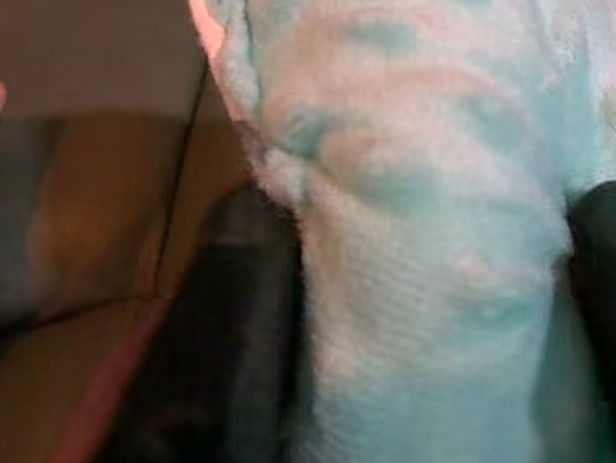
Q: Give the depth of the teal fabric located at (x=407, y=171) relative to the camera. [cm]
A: Approx. 7.1 cm.
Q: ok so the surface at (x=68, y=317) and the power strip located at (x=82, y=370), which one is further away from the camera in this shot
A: Not in frame.
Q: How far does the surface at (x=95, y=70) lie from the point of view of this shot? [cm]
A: Approx. 36.7 cm.
